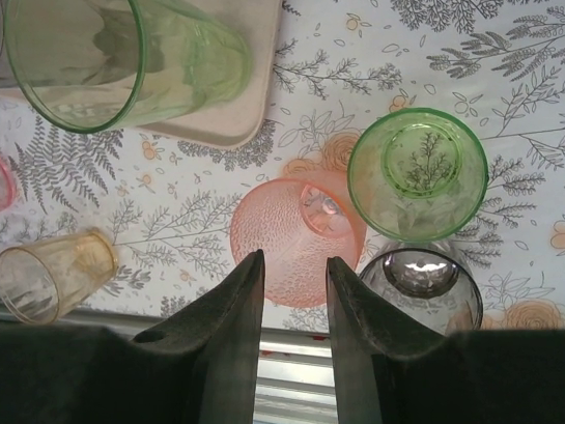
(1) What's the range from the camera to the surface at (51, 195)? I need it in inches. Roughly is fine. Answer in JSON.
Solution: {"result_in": 17}
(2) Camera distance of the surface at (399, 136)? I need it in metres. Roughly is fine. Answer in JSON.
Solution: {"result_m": 0.29}
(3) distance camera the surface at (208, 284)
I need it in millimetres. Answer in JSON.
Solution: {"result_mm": 381}
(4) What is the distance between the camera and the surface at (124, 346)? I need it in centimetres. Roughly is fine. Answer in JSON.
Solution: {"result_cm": 4}
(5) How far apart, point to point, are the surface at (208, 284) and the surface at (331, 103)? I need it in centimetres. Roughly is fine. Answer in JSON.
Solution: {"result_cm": 20}
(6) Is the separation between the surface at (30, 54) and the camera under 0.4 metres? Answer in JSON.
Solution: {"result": true}
